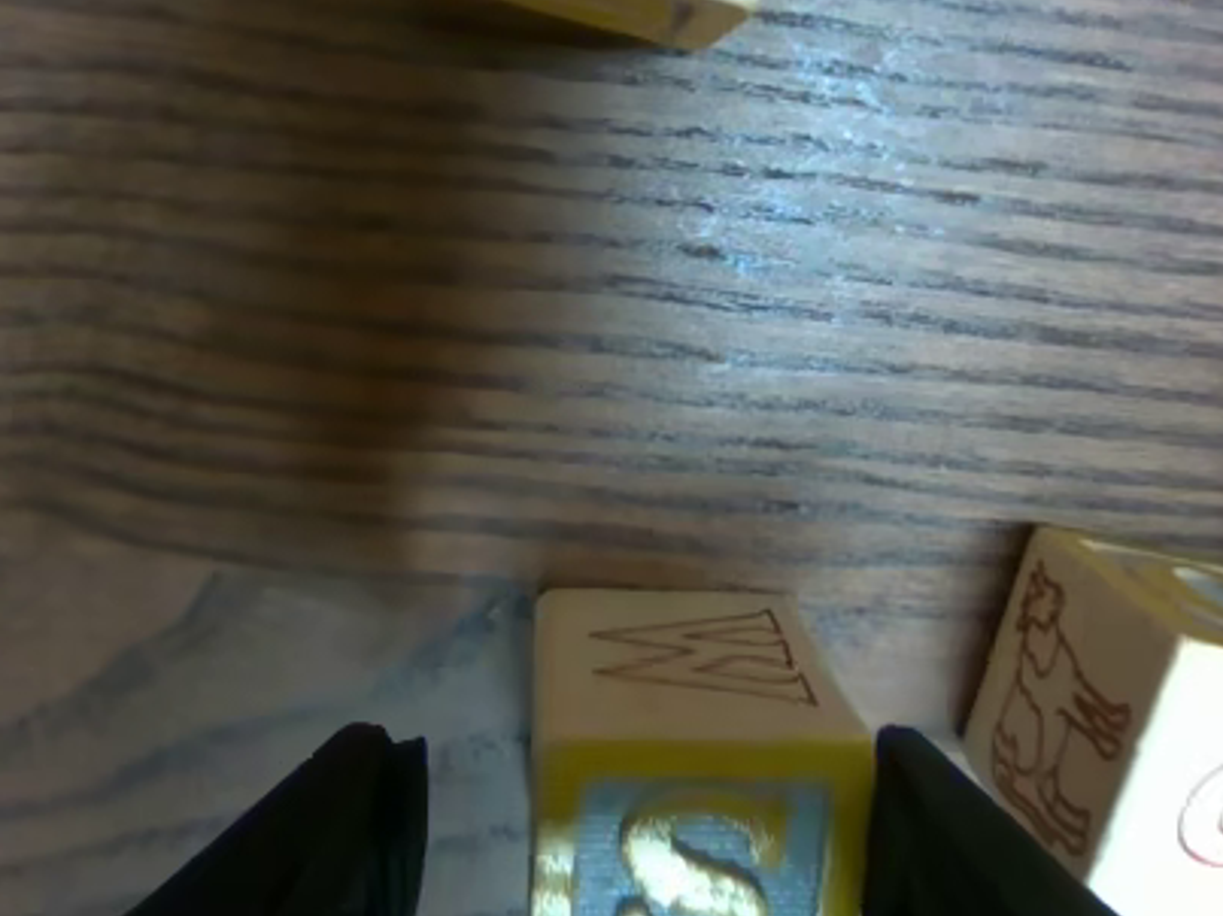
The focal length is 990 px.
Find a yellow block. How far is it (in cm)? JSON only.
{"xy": [678, 680], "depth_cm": 9.4}
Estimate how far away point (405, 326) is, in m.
0.106
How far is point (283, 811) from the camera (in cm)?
7.4
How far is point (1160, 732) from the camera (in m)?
0.088
